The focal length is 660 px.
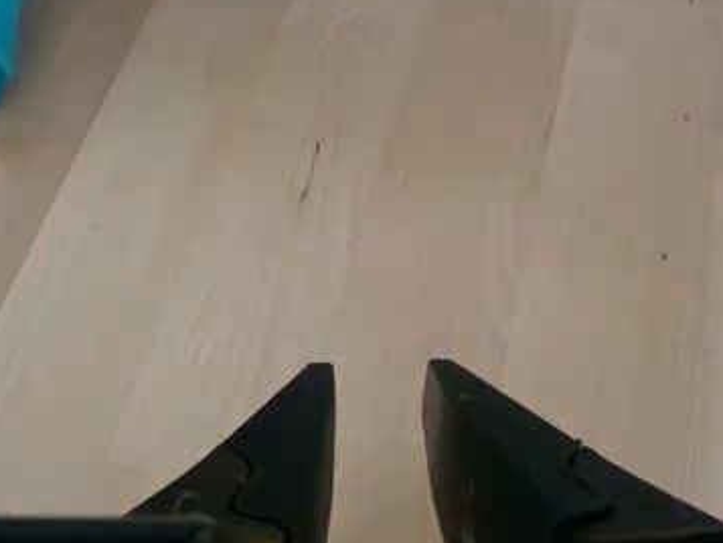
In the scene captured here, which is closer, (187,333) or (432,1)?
(187,333)

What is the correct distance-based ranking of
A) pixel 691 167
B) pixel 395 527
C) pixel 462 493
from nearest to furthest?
1. pixel 462 493
2. pixel 395 527
3. pixel 691 167

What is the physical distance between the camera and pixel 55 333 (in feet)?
0.60

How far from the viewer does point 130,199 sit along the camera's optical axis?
20.0 centimetres

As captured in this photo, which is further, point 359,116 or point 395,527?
point 359,116

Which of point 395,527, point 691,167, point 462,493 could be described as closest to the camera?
point 462,493

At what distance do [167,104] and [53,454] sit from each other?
11.5cm

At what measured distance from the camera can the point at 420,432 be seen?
17.1 cm

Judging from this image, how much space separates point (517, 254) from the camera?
0.19 meters

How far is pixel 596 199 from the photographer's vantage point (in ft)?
0.65

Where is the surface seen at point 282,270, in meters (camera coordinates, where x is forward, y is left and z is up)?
(0.190, 0.023, 0.000)

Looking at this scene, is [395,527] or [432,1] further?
[432,1]

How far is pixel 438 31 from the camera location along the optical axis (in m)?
0.23

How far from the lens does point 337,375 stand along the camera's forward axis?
6.98 inches

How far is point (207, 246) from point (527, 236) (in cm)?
9.4

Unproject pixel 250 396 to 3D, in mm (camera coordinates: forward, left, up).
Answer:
(175, 30, -34)

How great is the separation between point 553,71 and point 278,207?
0.328ft

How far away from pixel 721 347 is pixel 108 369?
0.17 meters

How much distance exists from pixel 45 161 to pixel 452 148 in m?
0.13

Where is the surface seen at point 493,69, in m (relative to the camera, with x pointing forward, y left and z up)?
(0.218, -0.042, 0.066)

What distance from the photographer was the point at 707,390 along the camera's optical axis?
174mm

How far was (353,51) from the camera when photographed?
222mm

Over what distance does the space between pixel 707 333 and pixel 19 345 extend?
191 millimetres
